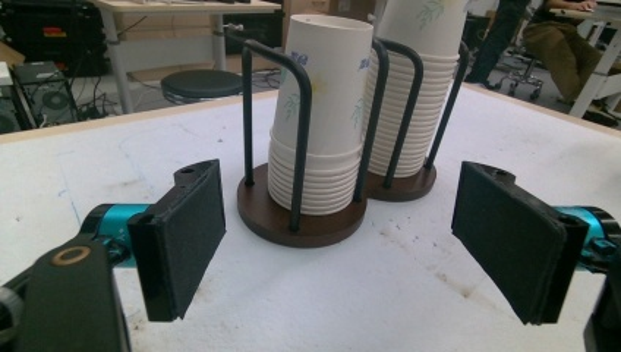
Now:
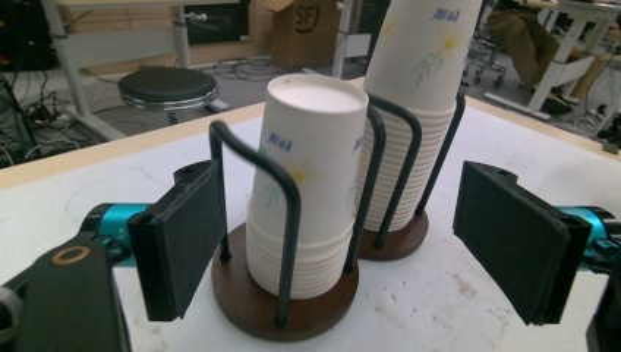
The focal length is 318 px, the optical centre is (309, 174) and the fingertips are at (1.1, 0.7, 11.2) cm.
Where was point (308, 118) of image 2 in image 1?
[320, 33]
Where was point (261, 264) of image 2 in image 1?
[278, 178]
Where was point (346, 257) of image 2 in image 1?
[355, 182]
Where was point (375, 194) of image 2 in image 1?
[380, 135]
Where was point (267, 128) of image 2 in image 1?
[288, 49]
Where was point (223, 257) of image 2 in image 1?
[247, 183]
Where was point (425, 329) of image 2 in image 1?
[425, 251]
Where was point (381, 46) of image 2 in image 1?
[390, 2]
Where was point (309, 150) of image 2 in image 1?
[321, 63]
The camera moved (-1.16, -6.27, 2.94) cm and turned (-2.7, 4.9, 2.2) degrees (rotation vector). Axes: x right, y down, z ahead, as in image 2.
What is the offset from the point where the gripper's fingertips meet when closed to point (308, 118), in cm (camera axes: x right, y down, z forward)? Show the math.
In image 1: (320, 33)
Lens distortion: small
Corrected for the turn = (320, 33) rotated by (2.7, -4.9, -2.2) degrees = (287, 15)
Shift in y = 15 - 118 = -103 px
Pixels from centre = 15 - 174 = -159 px
Depth = (focal length · move down - pixels from centre · move ahead) / shift = (318 · (-6.27) - (-159) · 2.94) / (-103) = (-1993.86 - (-467.46)) / (-103) = -1526.4 / (-103) = 14.8 cm
Right of the camera = (x - centre x) · depth / focal length = (308 - 309) · 14.8 / 318 = 0.0 cm
Down from the camera = (y - centre y) · depth / focal length = (118 - 174) · 14.8 / 318 = -2.6 cm
From the fingertips = (right, down, depth) - fingertips = (0.0, -2.6, 14.8) - (1.1, 0.7, 11.2) = (-1.1, -3.3, 3.6) cm
Between the fingers? no
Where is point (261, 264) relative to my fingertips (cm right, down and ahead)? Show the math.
In image 1: (278, 178)
Lens distortion: small
Corrected for the turn = (278, 178) rotated by (2.7, -4.9, -2.2) degrees = (250, 165)
Shift in y = 165 - 264 = -99 px
Pixels from centre = 165 - 174 = -9 px
Depth = (focal length · move down - pixels from centre · move ahead) / shift = (318 · (-6.27) - (-9) · 2.94) / (-99) = (-1993.86 - (-26.46)) / (-99) = -1967.4 / (-99) = 19.9 cm
Right of the camera = (x - centre x) · depth / focal length = (261 - 309) · 19.9 / 318 = -3.0 cm
Down from the camera = (y - centre y) · depth / focal length = (264 - 174) · 19.9 / 318 = 5.6 cm
From the fingertips = (right, down, depth) - fingertips = (-3.0, 5.6, 19.9) - (1.1, 0.7, 11.2) = (-4.1, 4.9, 8.7) cm
Between the fingers? no
